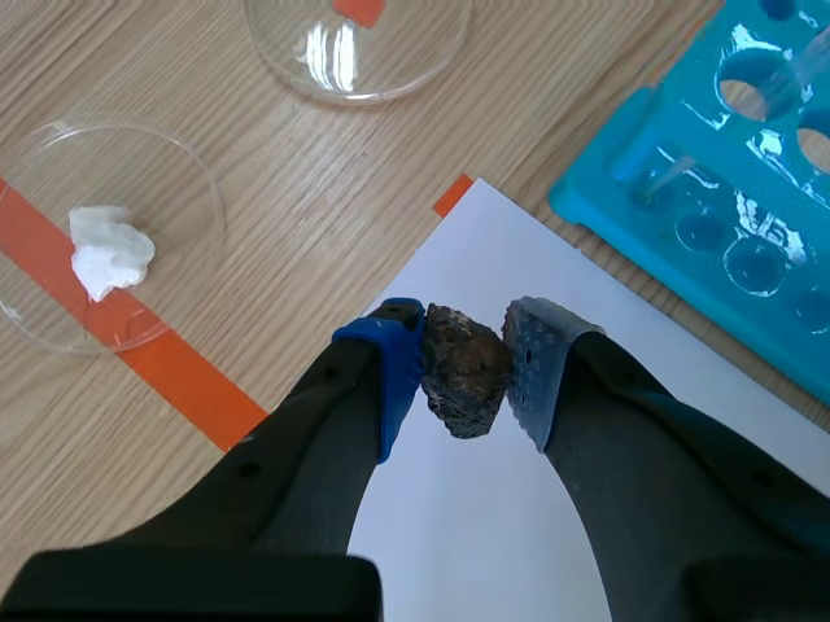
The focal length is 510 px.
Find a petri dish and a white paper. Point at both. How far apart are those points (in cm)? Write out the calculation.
Petri dish: at (391, 77), depth ≈ 20.4 cm
White paper: at (569, 259), depth ≈ 19.0 cm
Gap across the image ≈ 10.1 cm
Depth gap = 20.4 - 19.0 = 1.4 cm
Distance = √(gap across the image² + depth gap²) = √(10.1² + 1.4²) = 10.2 cm
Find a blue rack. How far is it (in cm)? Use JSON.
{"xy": [611, 193], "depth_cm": 17.9}
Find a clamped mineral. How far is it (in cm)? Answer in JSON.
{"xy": [463, 381], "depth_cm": 13.5}
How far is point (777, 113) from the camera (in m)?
0.123
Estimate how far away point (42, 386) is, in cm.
18.3
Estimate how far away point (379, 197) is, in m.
0.195
